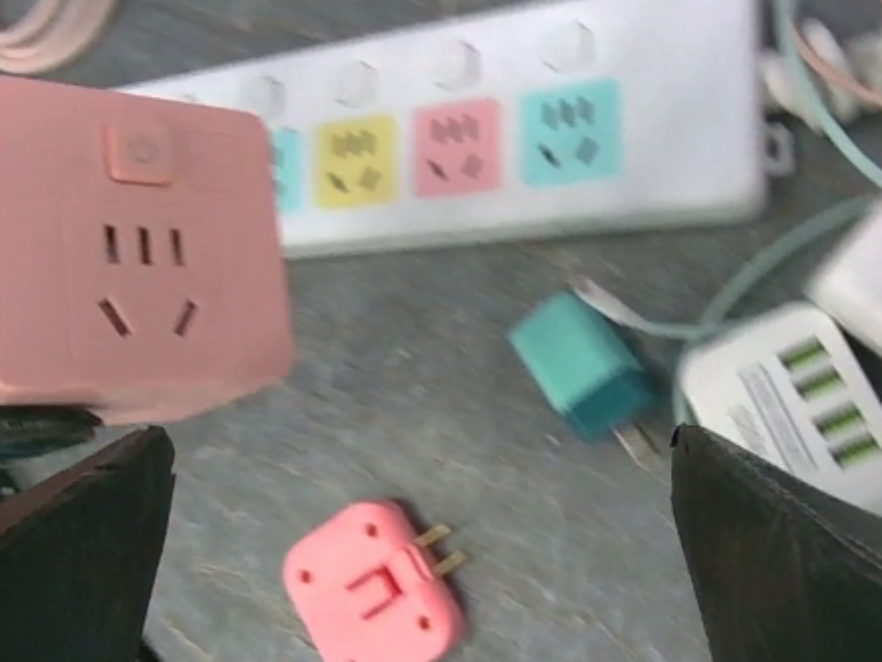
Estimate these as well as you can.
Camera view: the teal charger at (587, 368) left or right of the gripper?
right

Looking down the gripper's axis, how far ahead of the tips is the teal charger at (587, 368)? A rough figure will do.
9 cm from the fingertips.

